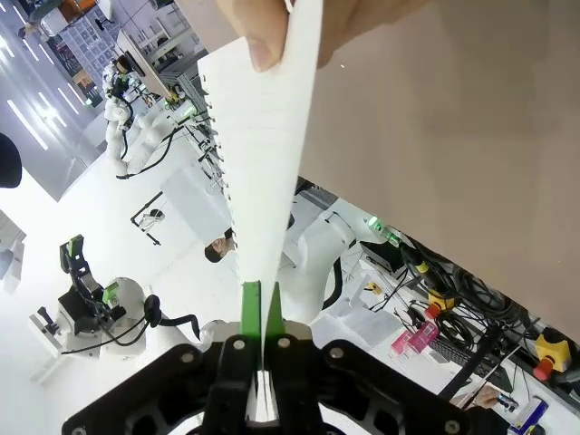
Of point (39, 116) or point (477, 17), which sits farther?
point (39, 116)

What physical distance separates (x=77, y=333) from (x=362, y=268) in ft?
3.360

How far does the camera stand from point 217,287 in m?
2.967

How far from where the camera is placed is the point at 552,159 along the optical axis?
18.8 cm

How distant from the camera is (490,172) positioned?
262 mm

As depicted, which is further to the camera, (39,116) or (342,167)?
(39,116)

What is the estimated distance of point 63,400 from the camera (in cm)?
327.7

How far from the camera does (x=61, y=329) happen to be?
0.415 m

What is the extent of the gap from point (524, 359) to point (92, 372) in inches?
175.79

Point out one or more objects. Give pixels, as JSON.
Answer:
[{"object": "paper", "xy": [267, 180]}]

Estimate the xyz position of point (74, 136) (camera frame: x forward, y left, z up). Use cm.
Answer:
(444.6, 353.2, 144.7)

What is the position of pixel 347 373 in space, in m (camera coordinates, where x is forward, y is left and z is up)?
(0.094, -0.018, -0.046)

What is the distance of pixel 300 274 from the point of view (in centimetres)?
74.3

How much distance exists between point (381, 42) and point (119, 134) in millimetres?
2135

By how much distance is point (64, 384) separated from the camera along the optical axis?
11.209 ft

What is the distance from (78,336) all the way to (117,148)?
6.087 ft

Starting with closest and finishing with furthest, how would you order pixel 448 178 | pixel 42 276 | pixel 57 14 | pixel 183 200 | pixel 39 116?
pixel 448 178 < pixel 57 14 < pixel 183 200 < pixel 42 276 < pixel 39 116

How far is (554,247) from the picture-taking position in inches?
9.45
